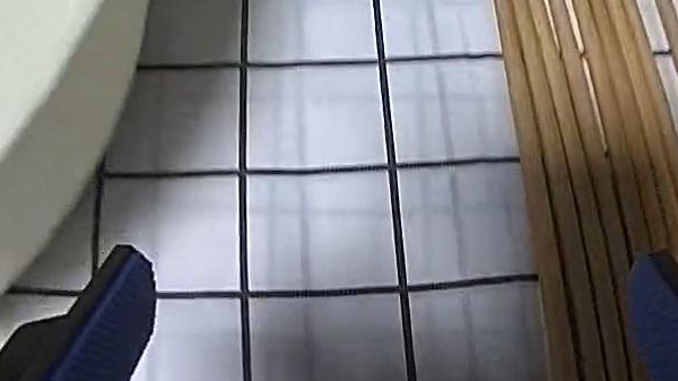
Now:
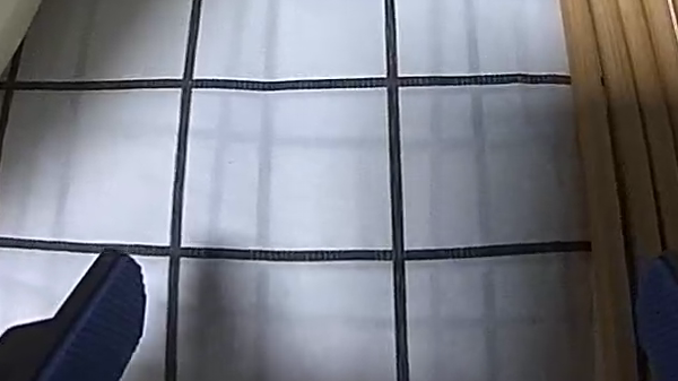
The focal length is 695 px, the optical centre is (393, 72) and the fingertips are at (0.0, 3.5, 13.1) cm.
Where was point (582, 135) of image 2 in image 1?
[529, 199]
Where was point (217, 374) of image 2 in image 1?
[280, 378]
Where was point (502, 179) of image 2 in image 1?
[473, 233]
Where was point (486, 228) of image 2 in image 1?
[463, 268]
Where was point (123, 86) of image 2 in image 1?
[192, 175]
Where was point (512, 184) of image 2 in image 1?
[481, 237]
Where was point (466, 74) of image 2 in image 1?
[444, 158]
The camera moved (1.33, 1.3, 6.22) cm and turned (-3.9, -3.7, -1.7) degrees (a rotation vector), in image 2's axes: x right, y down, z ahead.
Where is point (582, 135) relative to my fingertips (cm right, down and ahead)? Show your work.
Match in image 1: (529, 199)
Lens distortion: too large to triangulate
Depth by eye ≈ 15.4 cm
Right of the camera = (x − centre x) × depth / focal length = (582 − 393) × 15.4 / 695 = 4.2 cm
Down from the camera = (y − centre y) × depth / focal length = (135 − 72) × 15.4 / 695 = 1.4 cm
From the fingertips = (right, down, depth) − fingertips = (4.2, 1.4, 15.4) − (0.0, 3.5, 13.1) = (4.2, -2.1, 2.3) cm
If I closed now, would that point be between the fingertips? no
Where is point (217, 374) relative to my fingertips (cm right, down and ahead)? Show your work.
Match in image 1: (280, 378)
Lens distortion: significant, but it mostly cancels in the depth
Without the rotation = (280, 378) rotated by (3.9, 3.7, 1.7) degrees = (320, 318)
Disparity in x = 320 − 217 = 103 px
Pixels from centre = 320 − 393 = -73 px
Depth = (focal length × move right − pixels from centre × move ahead) / disparity = (695 × 1.33 − (-73) × 6.22) / 103 = (924.35 − (-454.06)) / 103 = 1378.41 / 103 = 13.4 cm
Right of the camera ≈ -3.7 cm
Down from the camera ≈ 6.4 cm
From the fingertips = (right, down, depth) − fingertips = (-3.7, 6.4, 13.4) − (0.0, 3.5, 13.1) = (-3.7, 2.9, 0.3) cm
If I closed now, would that point be between the fingertips? no
